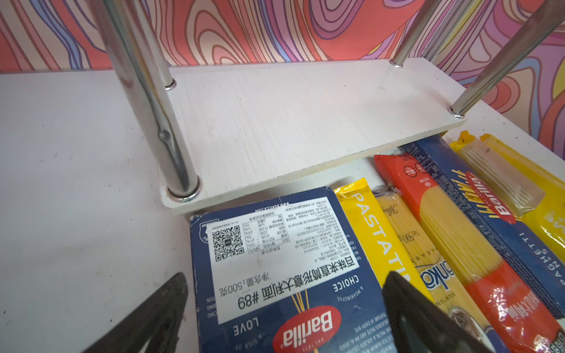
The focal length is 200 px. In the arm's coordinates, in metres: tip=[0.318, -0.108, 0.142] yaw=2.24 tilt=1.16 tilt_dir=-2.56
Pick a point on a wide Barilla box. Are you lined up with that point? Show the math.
Wide Barilla box: at (274, 274)
Going straight down, the gripper lands at: (268, 304)
Error right in the picture: about 0.003 m
Error up in the picture: about 0.018 m
Picture right, in the arm's axes = (cos(yaw), sin(yaw)) = (cos(2.24), sin(2.24)) = (-0.620, 0.784)
Picture up, in the arm's axes = (-sin(yaw), cos(yaw)) = (-0.784, -0.620)
Move = error right * picture right + error up * picture up = 0.003 * (-0.620, 0.784) + 0.018 * (-0.784, -0.620) = (-0.016, -0.009) m
New position = tip + move = (0.318, -0.108) + (-0.016, -0.009) = (0.302, -0.117) m
Length of the move = sqrt((-0.016)^2 + (-0.009)^2) = 0.018 m
Lined up (within 0.02 m)? 0.018 < 0.02, so yes
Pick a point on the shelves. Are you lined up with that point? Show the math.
Shelves: at (290, 122)
Going straight down, the gripper lands at: (268, 304)
Error right in the picture: about 0.021 m
Error up in the picture: about 0.199 m
Picture right, in the arm's axes = (cos(yaw), sin(yaw)) = (cos(2.24), sin(2.24)) = (-0.620, 0.784)
Picture up, in the arm's axes = (-sin(yaw), cos(yaw)) = (-0.784, -0.620)
Move = error right * picture right + error up * picture up = 0.021 * (-0.620, 0.784) + 0.199 * (-0.784, -0.620) = (-0.169, -0.107) m
New position = tip + move = (0.318, -0.108) + (-0.169, -0.107) = (0.149, -0.215) m
Length of the move = sqrt((-0.169)^2 + (-0.107)^2) = 0.200 m
Lined up (within 0.02 m)? 0.200 >= 0.02, so no
